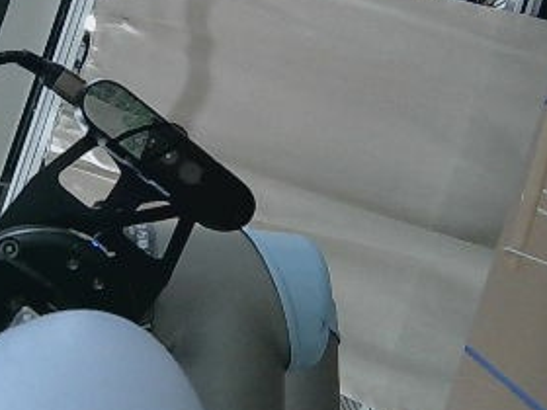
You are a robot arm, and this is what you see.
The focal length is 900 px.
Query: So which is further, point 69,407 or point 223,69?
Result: Point 223,69.
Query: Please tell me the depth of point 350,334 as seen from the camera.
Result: Approx. 201 centimeters.
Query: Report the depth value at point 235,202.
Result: Approx. 37 centimeters.
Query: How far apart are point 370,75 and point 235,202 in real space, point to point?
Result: Approx. 171 centimeters.
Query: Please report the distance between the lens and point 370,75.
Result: Approx. 204 centimeters.
